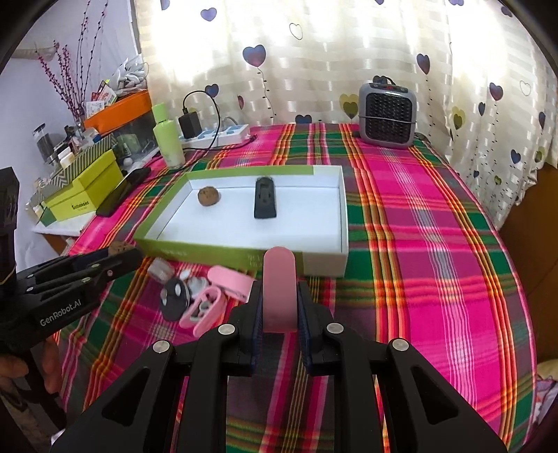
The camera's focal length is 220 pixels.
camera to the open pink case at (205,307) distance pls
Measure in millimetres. 177 mm
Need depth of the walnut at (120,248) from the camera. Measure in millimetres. 150 mm
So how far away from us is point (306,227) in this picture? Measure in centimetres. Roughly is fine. 24 cm
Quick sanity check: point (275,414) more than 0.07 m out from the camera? yes
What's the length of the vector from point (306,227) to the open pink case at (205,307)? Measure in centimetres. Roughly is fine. 14 cm
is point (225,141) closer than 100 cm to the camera yes
